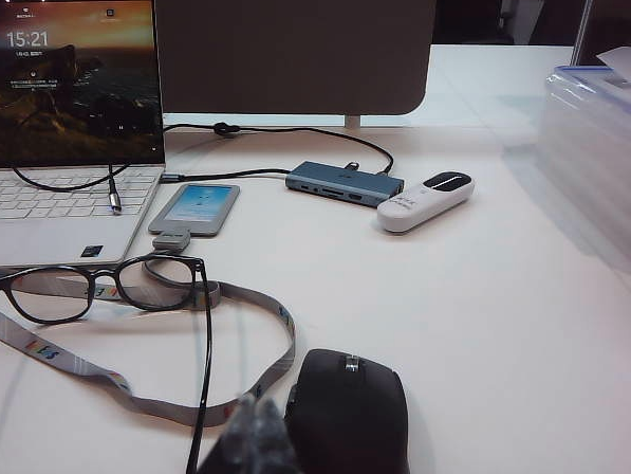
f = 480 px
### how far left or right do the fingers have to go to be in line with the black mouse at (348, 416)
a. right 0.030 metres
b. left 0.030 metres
a

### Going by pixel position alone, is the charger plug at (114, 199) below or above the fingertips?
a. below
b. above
b

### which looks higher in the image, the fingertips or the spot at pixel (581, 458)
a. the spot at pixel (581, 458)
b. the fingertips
b

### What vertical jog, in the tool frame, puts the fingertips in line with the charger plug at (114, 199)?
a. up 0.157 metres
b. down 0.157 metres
b

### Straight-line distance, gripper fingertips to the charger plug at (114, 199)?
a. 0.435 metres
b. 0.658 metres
a

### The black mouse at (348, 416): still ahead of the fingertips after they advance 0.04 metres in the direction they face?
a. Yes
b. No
a

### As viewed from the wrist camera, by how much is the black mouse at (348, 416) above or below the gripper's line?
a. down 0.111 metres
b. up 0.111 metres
a

